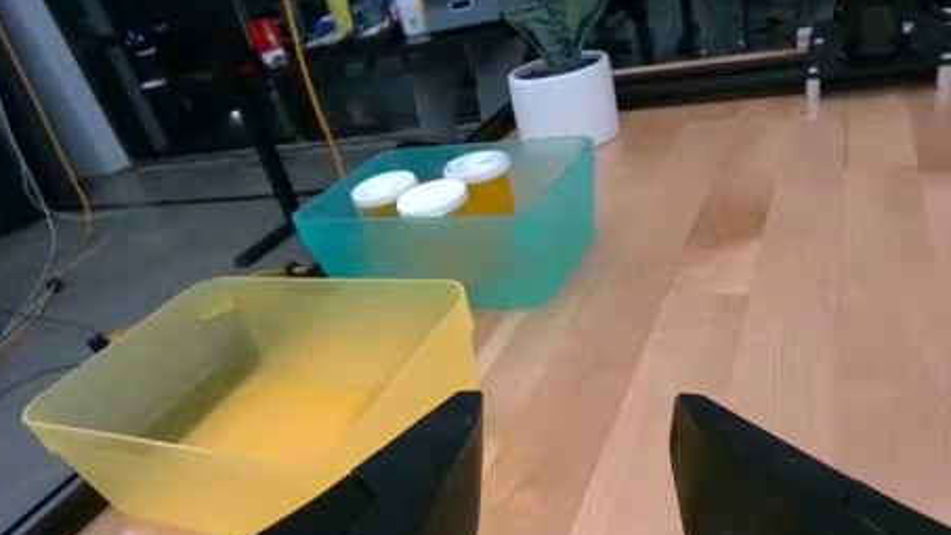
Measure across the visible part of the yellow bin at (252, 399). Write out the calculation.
Actual size ≈ 17.6 cm
Edge pixels: (101, 493), (418, 279)
Size in the image = √((418 − 101)² + (493 − 279)²) = 382 px
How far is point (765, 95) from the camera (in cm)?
65.8
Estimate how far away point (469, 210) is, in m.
0.46
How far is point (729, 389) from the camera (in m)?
0.32
